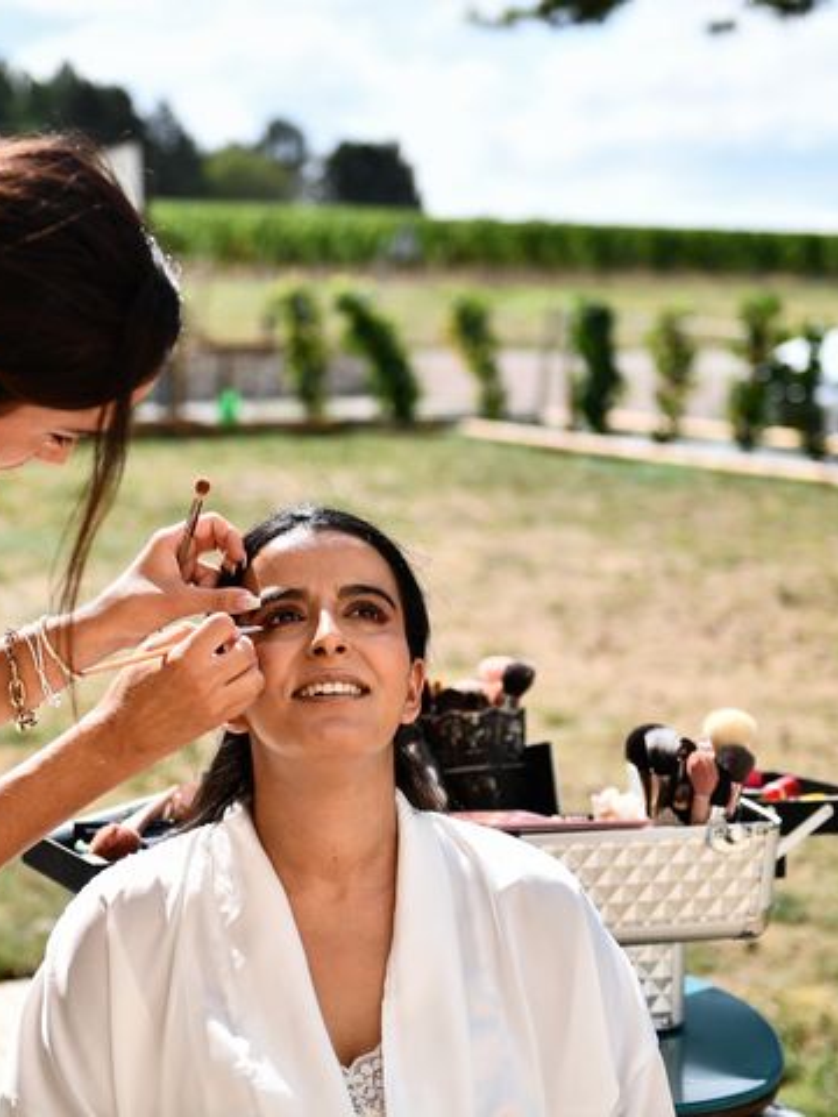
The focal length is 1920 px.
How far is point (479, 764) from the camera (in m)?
3.172
